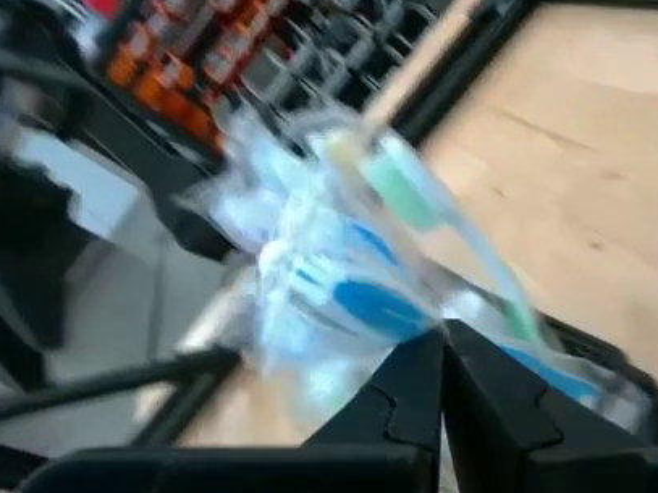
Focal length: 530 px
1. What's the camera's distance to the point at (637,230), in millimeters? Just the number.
279
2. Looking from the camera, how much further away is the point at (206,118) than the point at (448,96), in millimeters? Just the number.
1654
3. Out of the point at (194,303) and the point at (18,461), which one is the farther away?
point at (194,303)
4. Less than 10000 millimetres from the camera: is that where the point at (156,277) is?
yes
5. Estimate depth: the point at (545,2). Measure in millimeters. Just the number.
480
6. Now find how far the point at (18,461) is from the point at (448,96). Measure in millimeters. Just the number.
595
